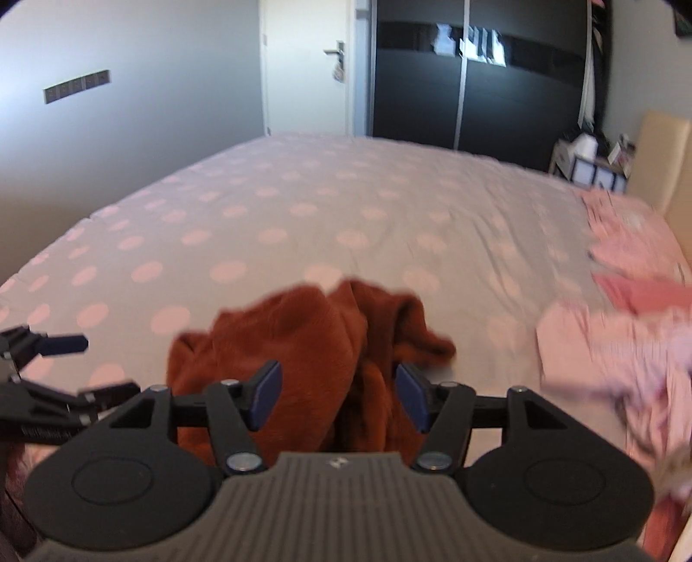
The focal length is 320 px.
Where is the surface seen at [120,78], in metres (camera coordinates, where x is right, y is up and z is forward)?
(-1.282, 1.221, 1.224)

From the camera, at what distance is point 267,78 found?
231.9 cm

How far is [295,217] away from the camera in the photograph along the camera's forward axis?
0.769 m

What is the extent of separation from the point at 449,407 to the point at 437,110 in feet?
8.109

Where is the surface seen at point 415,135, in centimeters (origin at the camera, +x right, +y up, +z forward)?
(55.4, 118.1, 222.3)

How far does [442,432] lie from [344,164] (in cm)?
116.7

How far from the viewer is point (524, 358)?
42.4 centimetres

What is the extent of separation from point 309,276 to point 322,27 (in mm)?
2407

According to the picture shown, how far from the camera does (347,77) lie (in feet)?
6.844

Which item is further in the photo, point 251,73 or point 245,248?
point 251,73

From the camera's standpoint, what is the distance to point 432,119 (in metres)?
2.097

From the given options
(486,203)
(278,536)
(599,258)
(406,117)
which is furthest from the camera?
(406,117)

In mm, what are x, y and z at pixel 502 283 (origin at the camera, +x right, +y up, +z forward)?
(310, 13, 573)

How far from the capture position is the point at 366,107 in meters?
2.207

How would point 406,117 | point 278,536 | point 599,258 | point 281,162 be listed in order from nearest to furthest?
point 278,536 < point 599,258 < point 281,162 < point 406,117

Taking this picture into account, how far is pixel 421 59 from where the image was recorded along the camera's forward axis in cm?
185.0

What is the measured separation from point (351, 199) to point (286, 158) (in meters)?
0.490

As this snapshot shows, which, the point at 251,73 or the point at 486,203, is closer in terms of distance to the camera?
the point at 486,203

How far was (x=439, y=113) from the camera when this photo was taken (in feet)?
6.706

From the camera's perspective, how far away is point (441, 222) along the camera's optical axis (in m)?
0.764

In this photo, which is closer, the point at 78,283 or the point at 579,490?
the point at 579,490

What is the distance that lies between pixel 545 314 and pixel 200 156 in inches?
92.25

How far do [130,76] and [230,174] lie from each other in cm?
121.6
